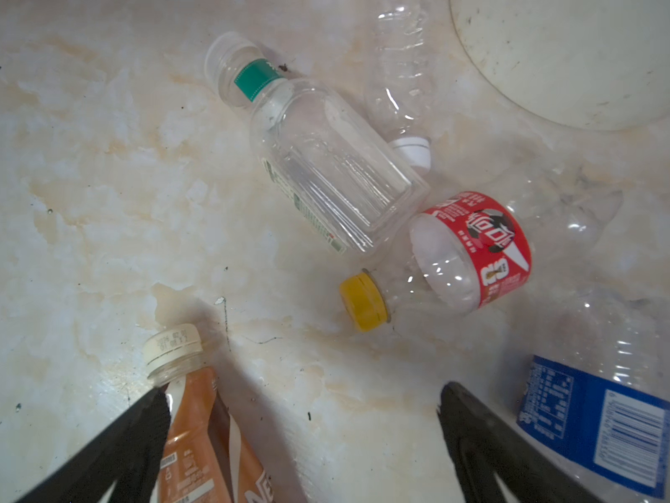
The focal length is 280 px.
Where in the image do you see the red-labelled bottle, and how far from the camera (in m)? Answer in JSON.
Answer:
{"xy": [474, 248], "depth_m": 0.152}

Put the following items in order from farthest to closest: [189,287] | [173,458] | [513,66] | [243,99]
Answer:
[513,66] > [189,287] > [243,99] > [173,458]

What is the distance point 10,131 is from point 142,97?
0.10m

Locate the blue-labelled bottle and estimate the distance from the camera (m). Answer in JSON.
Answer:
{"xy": [596, 426], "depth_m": 0.157}

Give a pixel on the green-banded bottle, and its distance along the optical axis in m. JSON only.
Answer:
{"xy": [326, 174], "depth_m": 0.157}

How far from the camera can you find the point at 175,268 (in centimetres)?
19.1

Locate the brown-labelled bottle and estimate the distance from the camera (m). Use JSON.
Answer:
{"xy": [196, 435], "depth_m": 0.142}

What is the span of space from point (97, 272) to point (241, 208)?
0.11 meters

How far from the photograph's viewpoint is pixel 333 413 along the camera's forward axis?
191 millimetres

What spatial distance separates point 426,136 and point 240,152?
144 millimetres

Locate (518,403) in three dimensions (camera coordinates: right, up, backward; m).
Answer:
(0.119, -0.093, -0.206)

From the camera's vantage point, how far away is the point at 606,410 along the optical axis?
0.16 meters

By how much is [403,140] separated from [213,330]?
176 mm

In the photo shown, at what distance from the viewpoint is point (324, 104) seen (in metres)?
0.16

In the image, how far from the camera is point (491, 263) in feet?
0.50

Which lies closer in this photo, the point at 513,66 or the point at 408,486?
the point at 408,486

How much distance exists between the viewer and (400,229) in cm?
16.0

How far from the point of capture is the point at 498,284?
0.519 feet

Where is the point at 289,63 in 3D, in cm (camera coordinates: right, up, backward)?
(-3.8, 14.5, -22.4)

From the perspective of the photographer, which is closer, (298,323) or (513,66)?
(298,323)

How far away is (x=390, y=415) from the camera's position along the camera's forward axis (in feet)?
0.64
